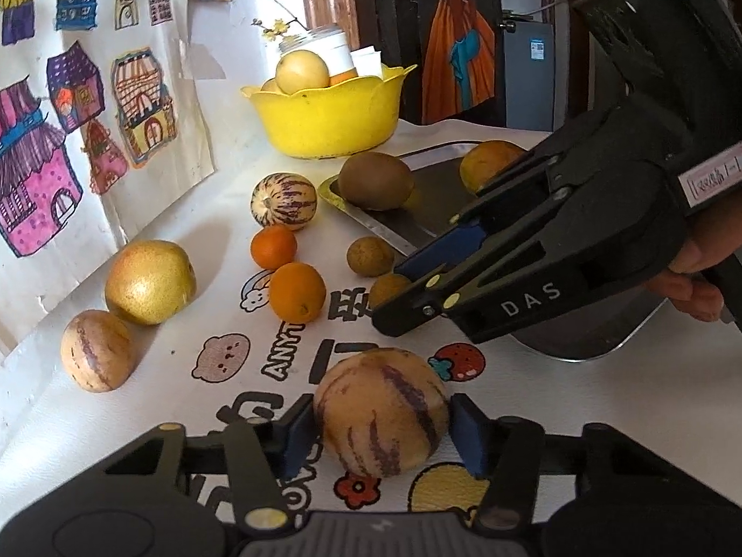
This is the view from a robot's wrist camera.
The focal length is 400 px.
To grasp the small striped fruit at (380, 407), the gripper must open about 4.5 cm.
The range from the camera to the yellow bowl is 40.3 cm.
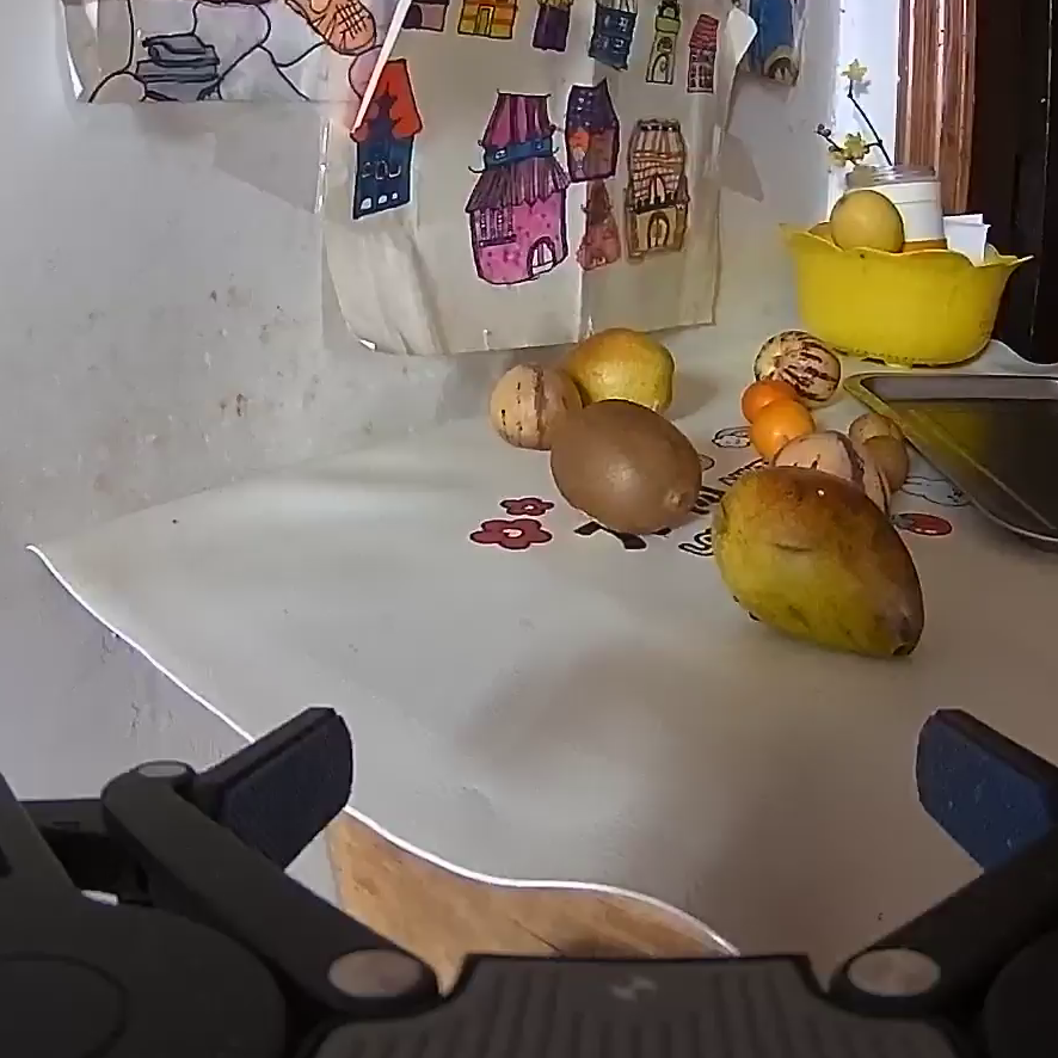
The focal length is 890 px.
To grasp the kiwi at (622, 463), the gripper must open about 6.2 cm.
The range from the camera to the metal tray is 47.6 cm.
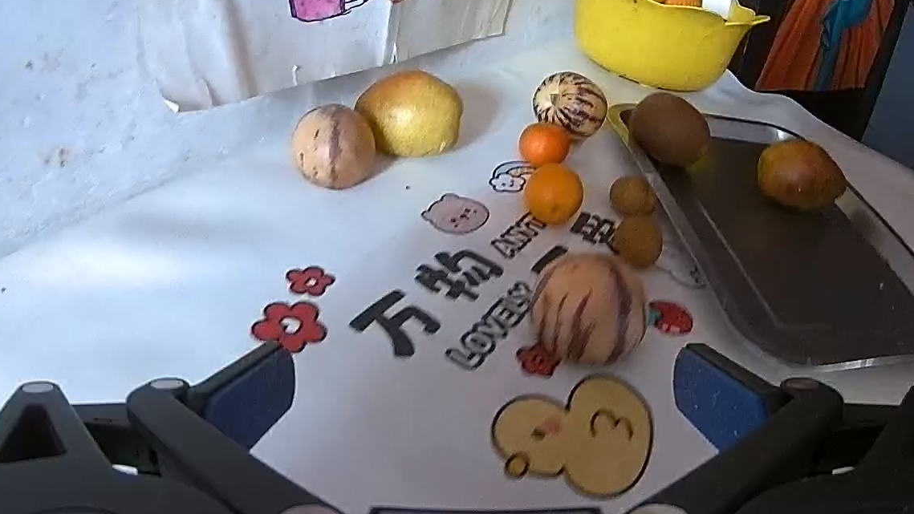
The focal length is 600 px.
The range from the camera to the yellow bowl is 52.4 cm.
